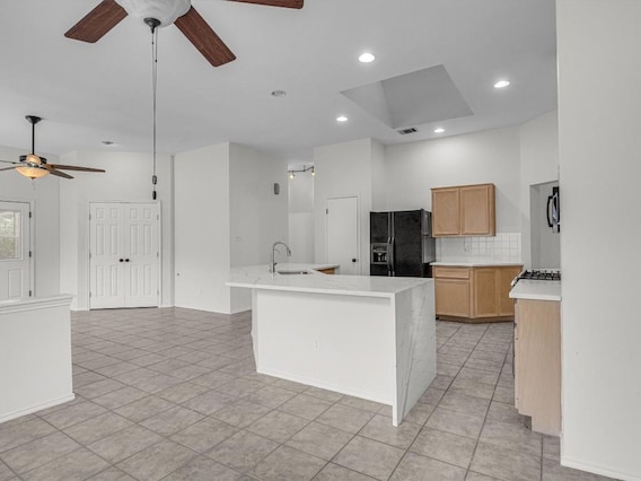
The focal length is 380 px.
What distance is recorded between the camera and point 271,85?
4.10 metres

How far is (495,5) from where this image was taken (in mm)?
2769

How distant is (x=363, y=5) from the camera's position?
2.71 m

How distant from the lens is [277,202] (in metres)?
7.73

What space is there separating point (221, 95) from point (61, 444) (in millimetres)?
3663

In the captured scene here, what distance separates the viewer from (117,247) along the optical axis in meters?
7.11

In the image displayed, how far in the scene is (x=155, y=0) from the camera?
166 cm

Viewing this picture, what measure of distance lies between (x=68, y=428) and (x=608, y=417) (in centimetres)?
338

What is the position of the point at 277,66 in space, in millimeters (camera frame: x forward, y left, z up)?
(3633, 424, 1693)

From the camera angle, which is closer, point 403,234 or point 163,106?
point 163,106

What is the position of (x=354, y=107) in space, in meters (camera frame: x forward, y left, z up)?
(4.88, -0.44, 1.72)

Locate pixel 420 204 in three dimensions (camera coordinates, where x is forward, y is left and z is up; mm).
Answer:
(6604, -1742, 621)

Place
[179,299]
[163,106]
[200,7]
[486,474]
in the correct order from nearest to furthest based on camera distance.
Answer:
[486,474]
[200,7]
[163,106]
[179,299]

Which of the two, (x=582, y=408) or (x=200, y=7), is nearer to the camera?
(x=582, y=408)

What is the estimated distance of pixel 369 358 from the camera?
2.97 m

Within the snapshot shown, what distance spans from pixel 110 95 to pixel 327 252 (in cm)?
404

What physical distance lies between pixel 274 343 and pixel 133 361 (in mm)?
1702

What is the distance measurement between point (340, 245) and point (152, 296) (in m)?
3.82

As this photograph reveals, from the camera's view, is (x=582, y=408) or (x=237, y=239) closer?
(x=582, y=408)

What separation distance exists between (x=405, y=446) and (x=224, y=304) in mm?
4841

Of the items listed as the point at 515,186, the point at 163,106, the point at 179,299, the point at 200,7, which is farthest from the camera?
the point at 179,299

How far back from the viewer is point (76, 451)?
7.53ft

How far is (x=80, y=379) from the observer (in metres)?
3.49
